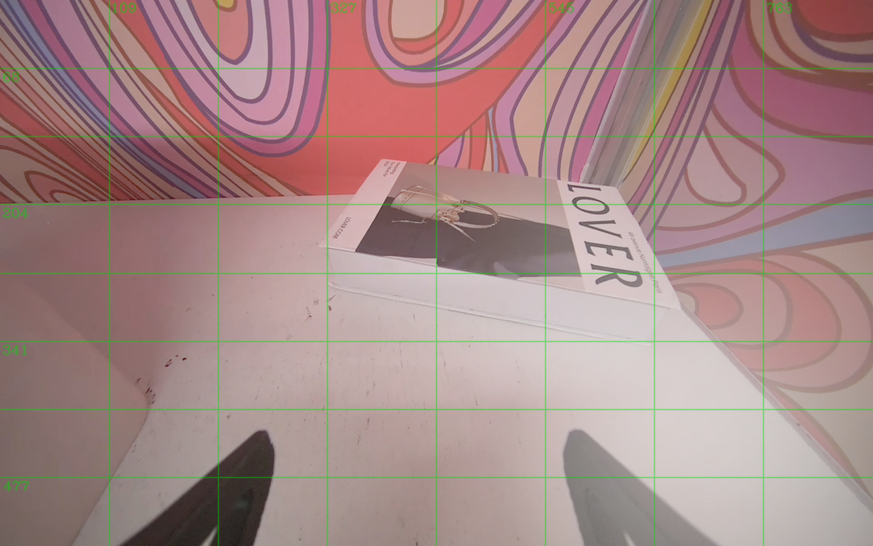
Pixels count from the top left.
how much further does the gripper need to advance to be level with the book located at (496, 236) 7.4 inches.
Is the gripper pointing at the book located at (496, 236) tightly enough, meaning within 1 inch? Nope.
